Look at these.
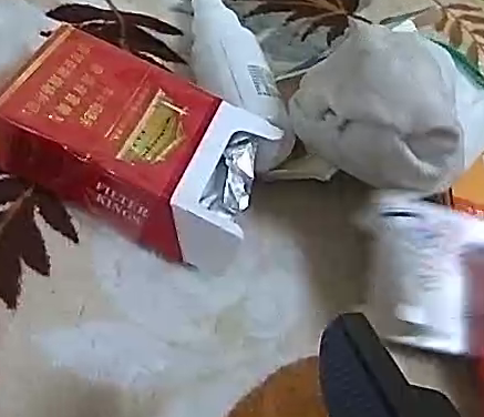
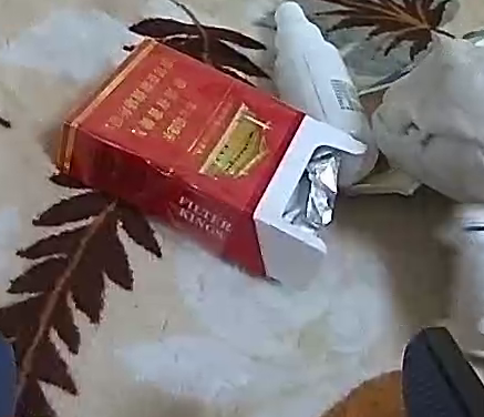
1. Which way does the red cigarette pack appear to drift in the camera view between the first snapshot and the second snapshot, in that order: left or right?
right
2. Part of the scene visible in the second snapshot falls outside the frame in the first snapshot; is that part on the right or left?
left
